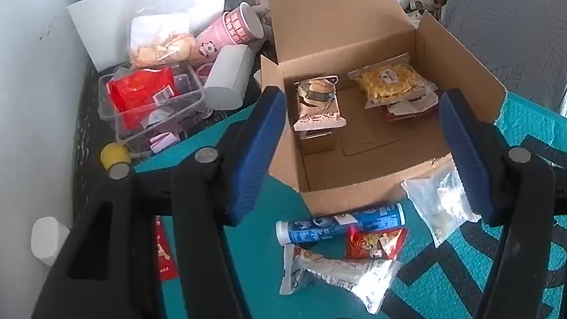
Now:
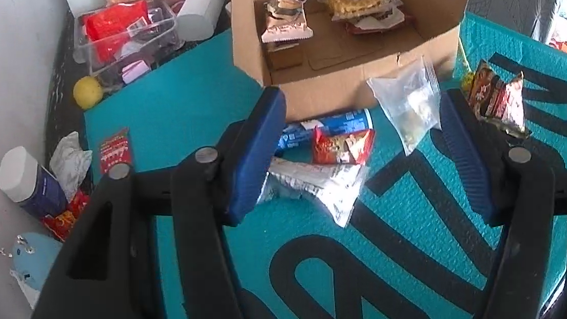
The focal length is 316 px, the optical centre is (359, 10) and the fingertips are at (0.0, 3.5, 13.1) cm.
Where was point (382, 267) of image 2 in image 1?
out of view
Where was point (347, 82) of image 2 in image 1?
[381, 184]
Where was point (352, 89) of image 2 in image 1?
[386, 190]
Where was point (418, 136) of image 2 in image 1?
[448, 231]
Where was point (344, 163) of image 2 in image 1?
[377, 258]
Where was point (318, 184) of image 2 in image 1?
[353, 280]
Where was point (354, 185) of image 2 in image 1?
[386, 277]
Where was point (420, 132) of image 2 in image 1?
[450, 227]
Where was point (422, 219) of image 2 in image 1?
[446, 305]
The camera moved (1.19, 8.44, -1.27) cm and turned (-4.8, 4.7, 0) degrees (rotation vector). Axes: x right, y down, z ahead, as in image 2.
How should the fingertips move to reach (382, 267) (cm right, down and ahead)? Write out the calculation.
In image 1: out of view, so can't triangulate
Estimated depth ~ 21.0 cm
Right of the camera ~ 2.1 cm
Down from the camera ~ 22.8 cm
From the fingertips = (right, down, depth) - fingertips = (2.1, 22.8, 21.0) - (0.0, 3.5, 13.1) = (2.1, 19.3, 7.9) cm
If I closed now, would that point be between the fingertips? no
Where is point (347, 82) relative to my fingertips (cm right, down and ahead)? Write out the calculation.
In image 1: (381, 184)
Lens distortion: too large to triangulate
Estimated depth ~ 32.4 cm
Right of the camera = (x - centre x) * depth / focal length = (347 - 359) * 32.4 / 316 = -1.2 cm
Down from the camera = (y - centre y) * depth / focal length = (82 - 10) * 32.4 / 316 = 7.4 cm
From the fingertips = (right, down, depth) - fingertips = (-1.2, 7.4, 32.4) - (0.0, 3.5, 13.1) = (-1.2, 3.9, 19.3) cm
If I closed now, would that point be between the fingertips? no
